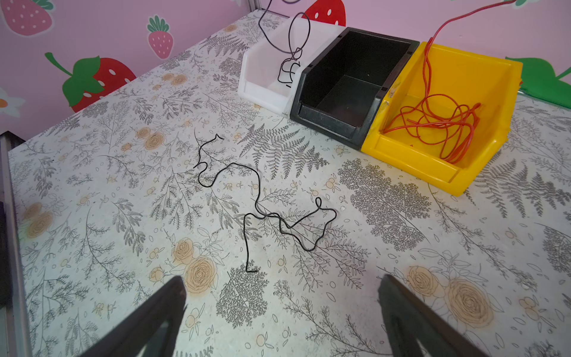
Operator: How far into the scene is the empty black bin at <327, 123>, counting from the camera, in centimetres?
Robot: 29.5 cm
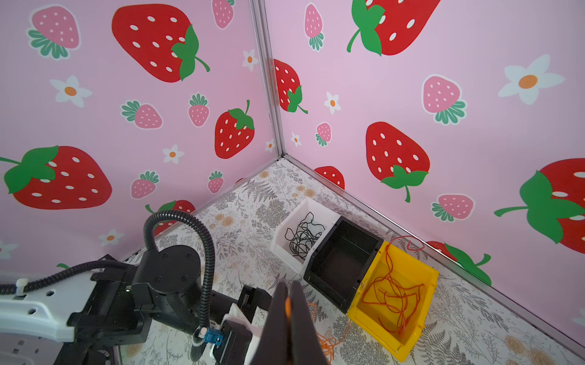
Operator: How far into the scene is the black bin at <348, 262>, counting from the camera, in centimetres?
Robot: 55.8 cm
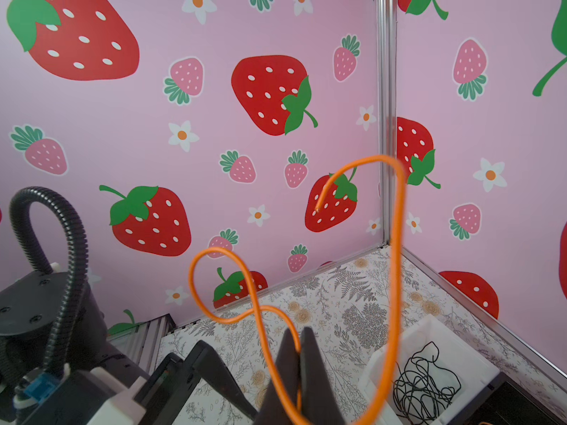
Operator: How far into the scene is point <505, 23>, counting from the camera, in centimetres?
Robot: 34.1 cm
